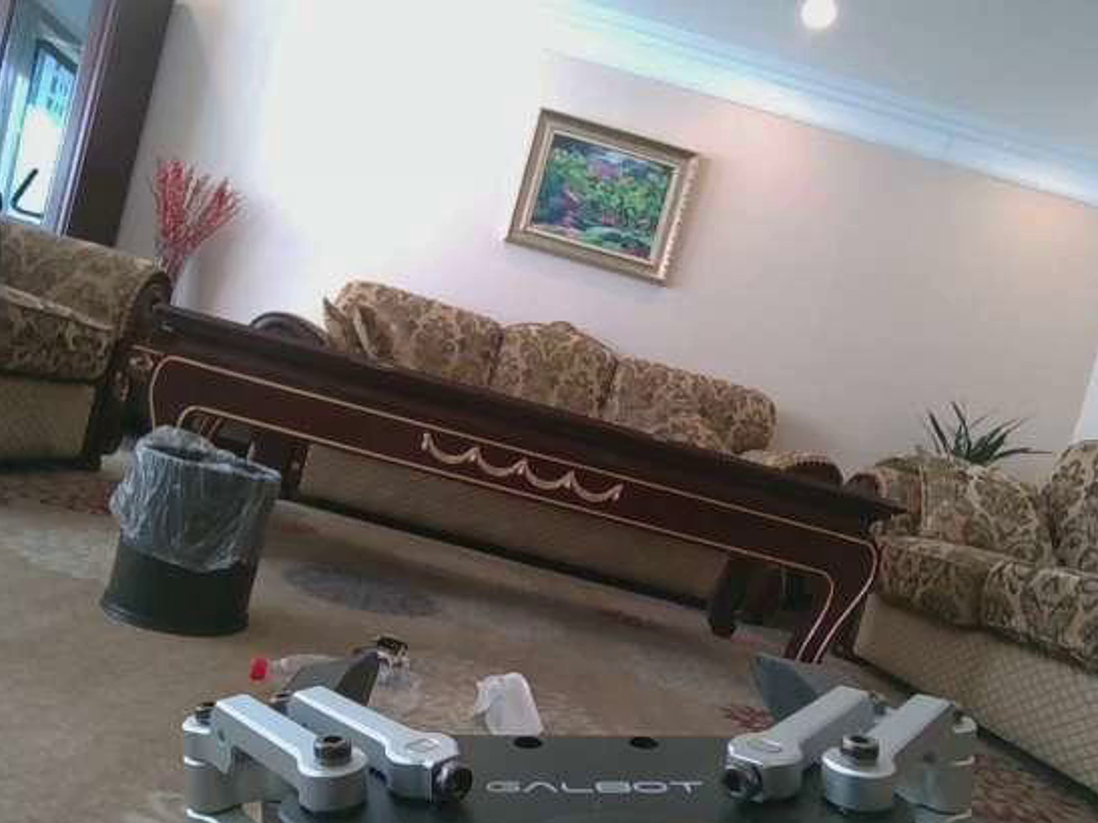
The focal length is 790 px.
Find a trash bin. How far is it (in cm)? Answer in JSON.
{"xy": [191, 502], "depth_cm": 115.8}
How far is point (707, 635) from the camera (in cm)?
237.3
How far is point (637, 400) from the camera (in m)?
3.441
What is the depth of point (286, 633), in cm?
132.0
